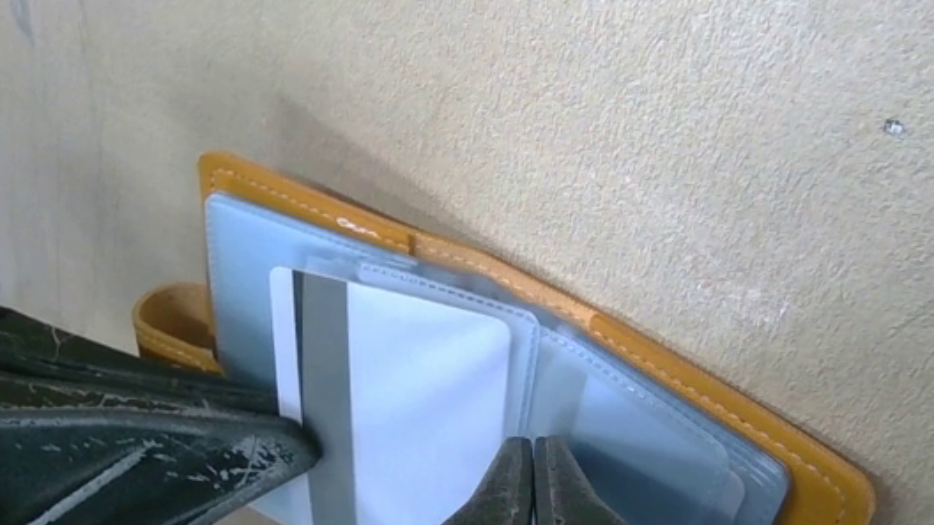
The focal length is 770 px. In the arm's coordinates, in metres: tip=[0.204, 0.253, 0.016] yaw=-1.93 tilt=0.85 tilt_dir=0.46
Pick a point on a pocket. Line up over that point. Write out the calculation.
Pocket: pixel (634, 441)
Going straight down, the gripper lands at: (569, 433)
Gap right in the image ≈ 0.021 m
Gap up in the image ≈ 0.008 m
Image right, in the arm's axes = (cos(yaw), sin(yaw)) = (cos(-1.93), sin(-1.93)) = (-0.352, -0.936)
Image up, in the arm's axes = (-sin(yaw), cos(yaw)) = (0.936, -0.352)
Move = gap right × image right + gap up × image up = 0.021 × (-0.352, -0.936) + 0.008 × (0.936, -0.352) = (0.000, -0.022) m
New position = tip + move = (0.204, 0.253) + (0.000, -0.022) = (0.204, 0.231) m
Length of the move = √(0.000² + (-0.022)²) = 0.022 m
Already lined up (within 0.02 m)? 0.022 ≥ 0.02, so no
